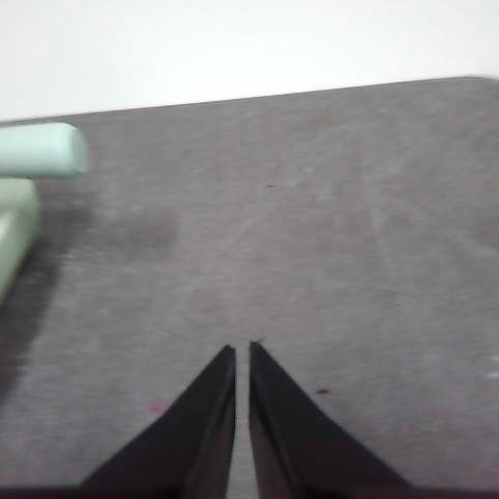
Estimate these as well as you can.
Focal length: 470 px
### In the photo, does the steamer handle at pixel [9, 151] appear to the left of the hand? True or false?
True.

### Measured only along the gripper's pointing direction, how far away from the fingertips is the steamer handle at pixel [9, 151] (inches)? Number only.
6.2

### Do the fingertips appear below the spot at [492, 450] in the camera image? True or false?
False.

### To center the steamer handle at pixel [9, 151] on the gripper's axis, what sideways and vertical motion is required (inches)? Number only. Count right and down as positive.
[-5.0, -1.1]

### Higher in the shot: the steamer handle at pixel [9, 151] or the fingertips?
The steamer handle at pixel [9, 151].

